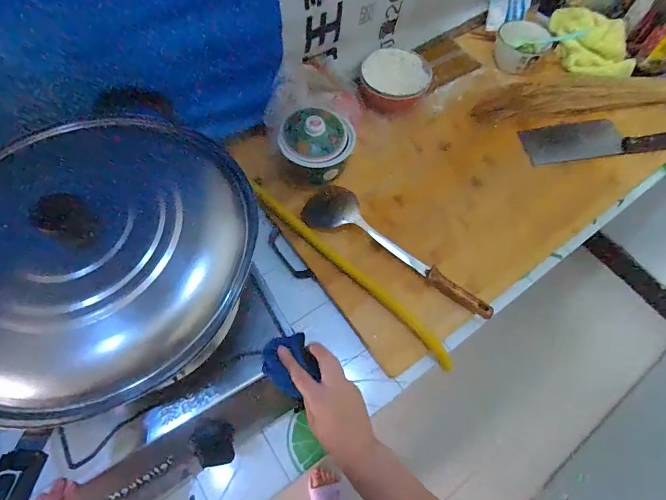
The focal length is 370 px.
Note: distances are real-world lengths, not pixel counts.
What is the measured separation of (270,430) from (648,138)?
90.5 centimetres

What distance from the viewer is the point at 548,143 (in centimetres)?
74.2

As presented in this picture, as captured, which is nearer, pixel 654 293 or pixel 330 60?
pixel 330 60

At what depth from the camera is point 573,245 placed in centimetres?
67.7

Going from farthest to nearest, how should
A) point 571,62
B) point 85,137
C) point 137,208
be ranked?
point 571,62
point 137,208
point 85,137

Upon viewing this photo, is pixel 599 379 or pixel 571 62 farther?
pixel 599 379

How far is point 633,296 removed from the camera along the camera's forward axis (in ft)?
4.829

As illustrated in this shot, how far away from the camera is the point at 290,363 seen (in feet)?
1.425

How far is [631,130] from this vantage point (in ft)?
2.514

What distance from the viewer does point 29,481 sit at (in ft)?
0.925

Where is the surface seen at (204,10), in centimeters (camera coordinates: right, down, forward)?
(-17.5, -32.6, 50.3)

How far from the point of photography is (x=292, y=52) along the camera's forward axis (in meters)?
0.630

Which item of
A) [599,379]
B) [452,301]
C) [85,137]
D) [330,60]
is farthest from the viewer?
[599,379]

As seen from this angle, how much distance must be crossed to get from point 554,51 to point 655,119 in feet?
0.833

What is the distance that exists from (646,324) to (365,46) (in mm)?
1510

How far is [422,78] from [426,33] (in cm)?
30.4

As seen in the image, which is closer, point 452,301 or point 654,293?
point 452,301

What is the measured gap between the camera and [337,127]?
0.606 metres

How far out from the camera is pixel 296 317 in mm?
586

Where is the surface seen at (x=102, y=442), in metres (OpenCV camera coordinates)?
(-0.259, 0.217, 0.416)

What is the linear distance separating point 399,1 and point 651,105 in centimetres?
57.0

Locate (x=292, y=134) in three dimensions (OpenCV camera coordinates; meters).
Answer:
(-0.066, -0.190, 0.606)

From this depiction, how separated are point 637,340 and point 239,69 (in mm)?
1722
